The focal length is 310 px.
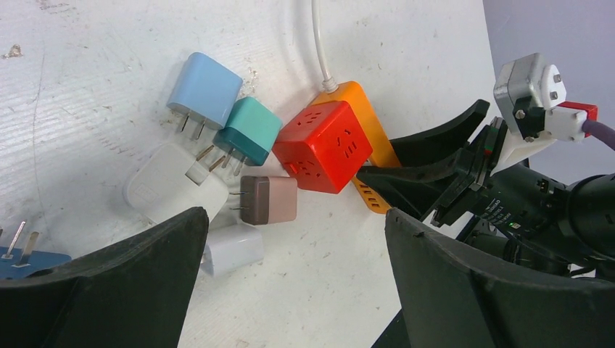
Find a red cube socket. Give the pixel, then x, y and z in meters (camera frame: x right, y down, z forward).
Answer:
[324, 146], at (0.015, -0.026, 0.256)

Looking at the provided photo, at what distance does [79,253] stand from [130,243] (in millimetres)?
147

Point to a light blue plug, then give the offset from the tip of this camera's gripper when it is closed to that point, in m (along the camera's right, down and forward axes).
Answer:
[205, 89], offset (-0.068, -0.081, 0.078)

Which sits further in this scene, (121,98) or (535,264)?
(535,264)

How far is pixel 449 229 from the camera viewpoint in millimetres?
517

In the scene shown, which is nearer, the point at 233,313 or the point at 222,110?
the point at 222,110

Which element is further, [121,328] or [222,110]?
[222,110]

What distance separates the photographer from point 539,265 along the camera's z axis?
0.431 m

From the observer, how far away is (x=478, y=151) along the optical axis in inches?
9.43

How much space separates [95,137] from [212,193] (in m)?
0.087

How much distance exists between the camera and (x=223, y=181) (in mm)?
253

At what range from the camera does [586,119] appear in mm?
184

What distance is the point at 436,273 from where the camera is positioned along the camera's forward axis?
0.291ft

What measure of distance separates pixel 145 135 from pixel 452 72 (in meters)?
0.462

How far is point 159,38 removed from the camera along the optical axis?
9.10 inches

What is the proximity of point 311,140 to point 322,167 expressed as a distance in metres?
0.024

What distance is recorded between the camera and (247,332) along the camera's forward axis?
28.9 centimetres

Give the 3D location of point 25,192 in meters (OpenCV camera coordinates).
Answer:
(-0.171, 0.009, 0.189)

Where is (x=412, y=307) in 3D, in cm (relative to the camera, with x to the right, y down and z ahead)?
(3.8, 4.5, 11.0)
